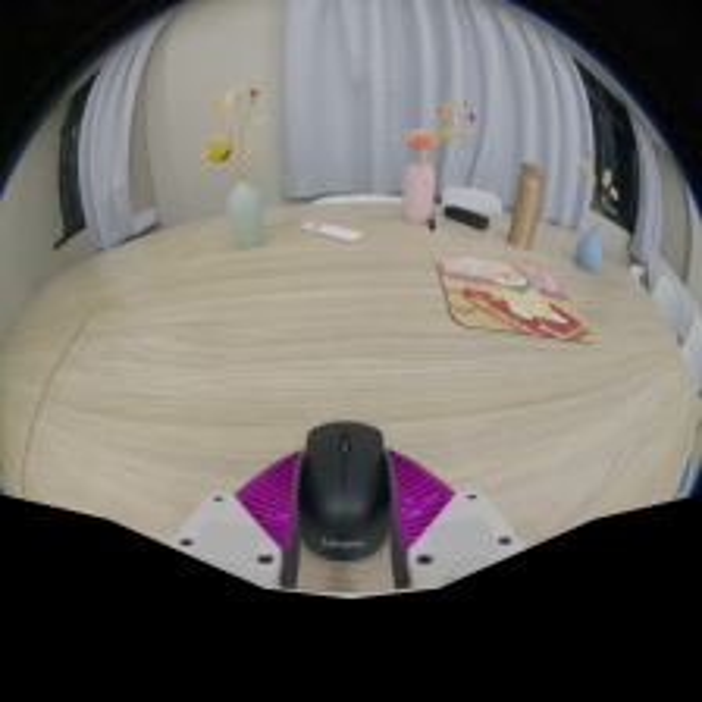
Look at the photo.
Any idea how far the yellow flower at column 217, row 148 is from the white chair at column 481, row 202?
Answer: 114.1 cm
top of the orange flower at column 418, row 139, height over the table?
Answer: 22.5 cm
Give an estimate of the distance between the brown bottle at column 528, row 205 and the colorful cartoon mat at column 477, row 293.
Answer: 33.2 cm
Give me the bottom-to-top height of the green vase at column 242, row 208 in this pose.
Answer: 12.7 cm
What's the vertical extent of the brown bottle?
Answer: 20.6 cm
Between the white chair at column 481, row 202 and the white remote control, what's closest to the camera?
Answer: the white remote control
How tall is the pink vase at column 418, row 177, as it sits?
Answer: 14.5 cm
